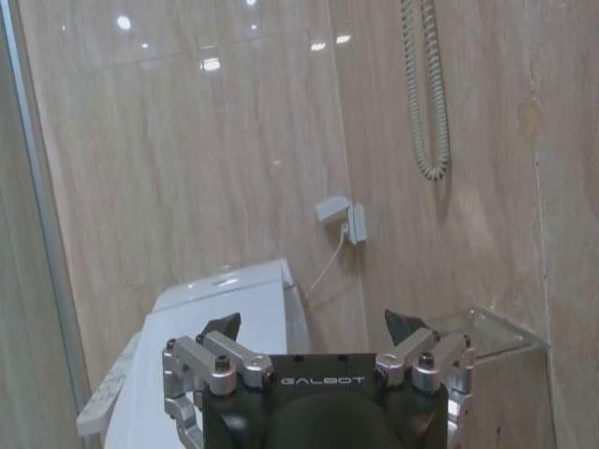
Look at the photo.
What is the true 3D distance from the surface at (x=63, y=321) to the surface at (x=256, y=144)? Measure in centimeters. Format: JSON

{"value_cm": 77.0}

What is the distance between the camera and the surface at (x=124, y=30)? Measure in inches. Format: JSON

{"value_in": 38.0}

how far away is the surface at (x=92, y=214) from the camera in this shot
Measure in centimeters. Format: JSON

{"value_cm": 97.8}

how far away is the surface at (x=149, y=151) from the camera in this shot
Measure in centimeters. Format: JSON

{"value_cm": 98.1}

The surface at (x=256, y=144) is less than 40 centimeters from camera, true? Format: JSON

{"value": false}

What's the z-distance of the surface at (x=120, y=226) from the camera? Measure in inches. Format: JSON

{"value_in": 38.7}

